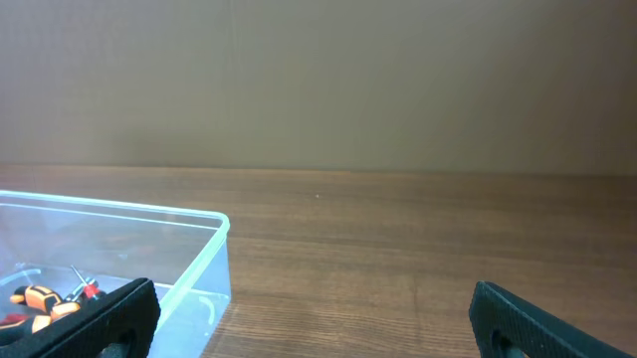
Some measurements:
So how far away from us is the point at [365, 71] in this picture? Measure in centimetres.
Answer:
56 centimetres from the camera.
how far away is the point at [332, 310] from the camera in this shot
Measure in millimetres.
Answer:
327 millimetres from the camera.
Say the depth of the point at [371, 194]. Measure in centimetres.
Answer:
55 centimetres, roughly.
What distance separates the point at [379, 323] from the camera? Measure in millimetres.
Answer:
Roughly 312 millimetres from the viewpoint.
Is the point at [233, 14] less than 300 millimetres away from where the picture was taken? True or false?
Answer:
False
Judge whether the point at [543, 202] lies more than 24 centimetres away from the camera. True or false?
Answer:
True
